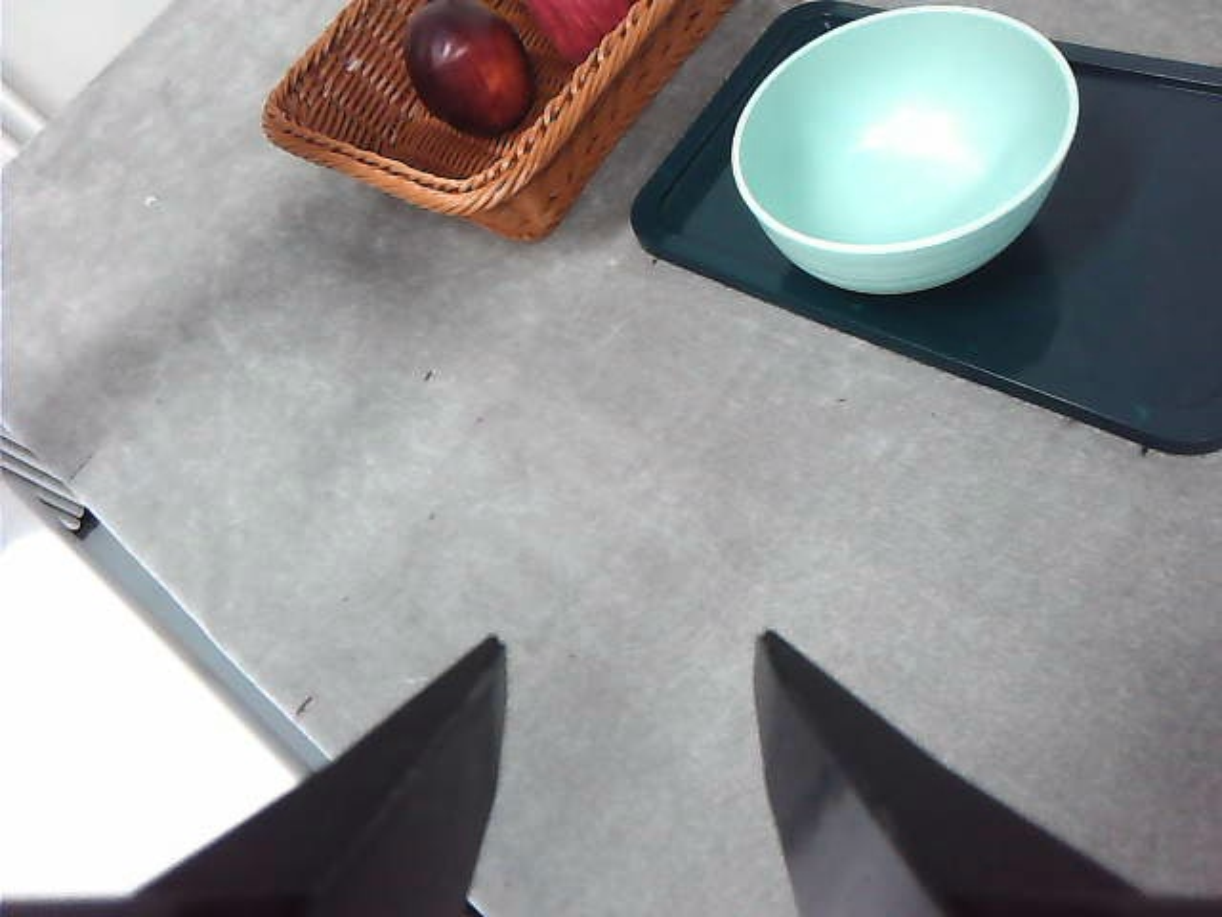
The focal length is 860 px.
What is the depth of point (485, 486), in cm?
37.5
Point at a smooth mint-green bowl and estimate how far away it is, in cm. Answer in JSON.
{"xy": [898, 144], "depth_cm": 37.0}
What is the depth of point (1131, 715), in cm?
25.7
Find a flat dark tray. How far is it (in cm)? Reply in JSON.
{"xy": [1125, 323], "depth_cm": 30.9}
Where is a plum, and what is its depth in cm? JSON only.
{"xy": [468, 63], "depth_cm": 42.7}
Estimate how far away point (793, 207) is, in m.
0.356
